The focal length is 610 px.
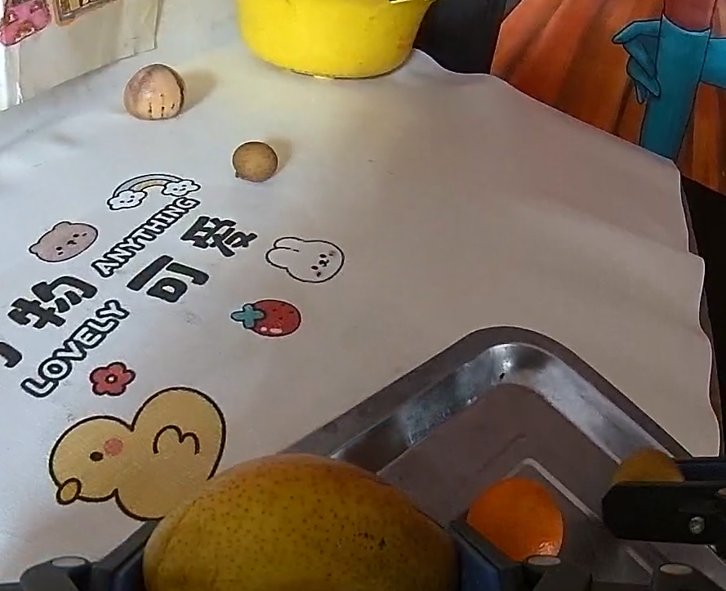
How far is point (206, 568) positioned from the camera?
9.6 centimetres

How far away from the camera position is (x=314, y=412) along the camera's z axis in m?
0.241

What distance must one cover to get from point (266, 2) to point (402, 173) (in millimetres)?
212

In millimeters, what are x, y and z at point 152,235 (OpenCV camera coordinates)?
(-114, -35, 318)

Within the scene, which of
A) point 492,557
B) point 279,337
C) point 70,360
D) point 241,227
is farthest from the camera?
point 241,227

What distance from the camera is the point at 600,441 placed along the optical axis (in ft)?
0.783

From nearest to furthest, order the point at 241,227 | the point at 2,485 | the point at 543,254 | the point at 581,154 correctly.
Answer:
the point at 2,485 < the point at 241,227 < the point at 543,254 < the point at 581,154

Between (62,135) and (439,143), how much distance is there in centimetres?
29.0

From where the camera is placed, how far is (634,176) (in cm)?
52.2

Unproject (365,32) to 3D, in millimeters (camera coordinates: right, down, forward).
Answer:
(6, -234, 503)

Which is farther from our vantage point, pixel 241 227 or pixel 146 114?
pixel 146 114

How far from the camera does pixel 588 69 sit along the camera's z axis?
79.5 cm

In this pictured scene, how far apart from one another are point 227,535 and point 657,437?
0.654ft

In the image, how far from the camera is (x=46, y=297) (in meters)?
0.265

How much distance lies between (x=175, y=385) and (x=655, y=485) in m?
0.185

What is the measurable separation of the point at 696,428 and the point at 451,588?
0.221 meters

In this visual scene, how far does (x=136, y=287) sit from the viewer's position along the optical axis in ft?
0.927

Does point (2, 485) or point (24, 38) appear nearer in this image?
point (2, 485)

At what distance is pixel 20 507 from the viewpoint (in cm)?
18.0

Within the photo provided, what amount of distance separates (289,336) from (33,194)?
0.199 metres

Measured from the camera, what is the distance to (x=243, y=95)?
0.493 meters

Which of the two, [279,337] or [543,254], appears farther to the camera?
[543,254]

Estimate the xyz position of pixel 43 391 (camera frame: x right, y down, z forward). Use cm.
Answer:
(-13.0, 3.6, 22.2)
